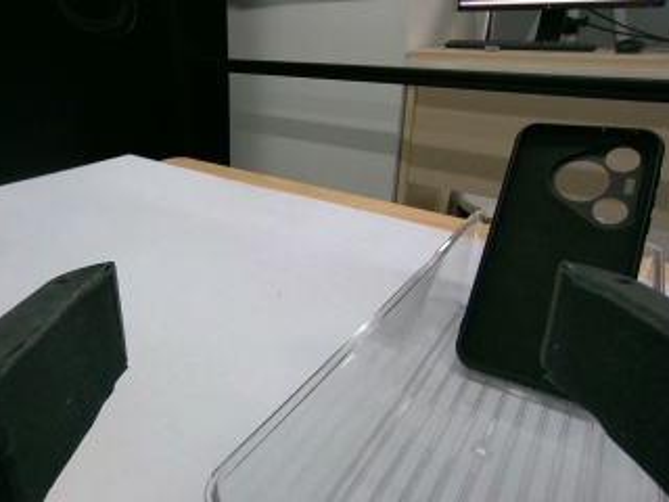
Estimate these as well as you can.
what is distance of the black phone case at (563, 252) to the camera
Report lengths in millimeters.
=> 276 millimeters.
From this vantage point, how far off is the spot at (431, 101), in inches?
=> 57.6 inches.
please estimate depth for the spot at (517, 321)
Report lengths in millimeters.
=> 268 millimeters.
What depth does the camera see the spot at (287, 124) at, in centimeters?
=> 173.8 centimeters.
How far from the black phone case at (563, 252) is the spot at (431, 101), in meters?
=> 1.288 meters.
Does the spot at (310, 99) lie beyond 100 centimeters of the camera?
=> Yep.
